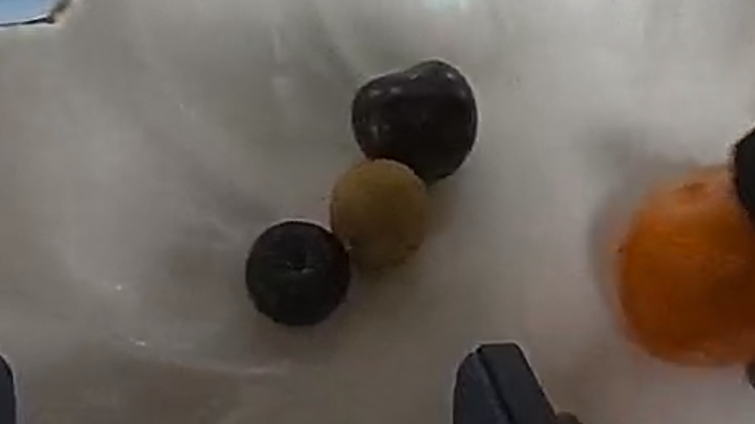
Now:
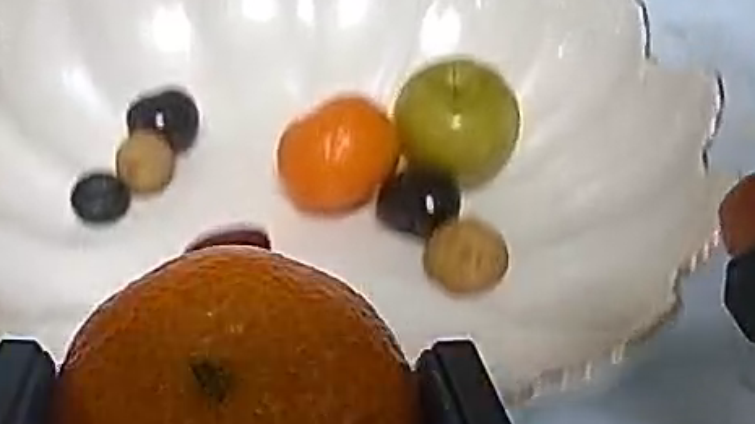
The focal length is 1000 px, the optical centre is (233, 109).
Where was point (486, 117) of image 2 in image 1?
out of view
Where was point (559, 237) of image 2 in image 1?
out of view
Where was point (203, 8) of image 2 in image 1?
out of view
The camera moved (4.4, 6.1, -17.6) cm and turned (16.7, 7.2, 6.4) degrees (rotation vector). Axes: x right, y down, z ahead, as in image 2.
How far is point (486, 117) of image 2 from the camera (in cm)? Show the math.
In image 1: out of view, so can't triangulate
Depth by eye ~ 35.2 cm
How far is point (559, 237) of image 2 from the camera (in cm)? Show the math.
In image 1: out of view, so can't triangulate
Depth by eye ~ 34.1 cm
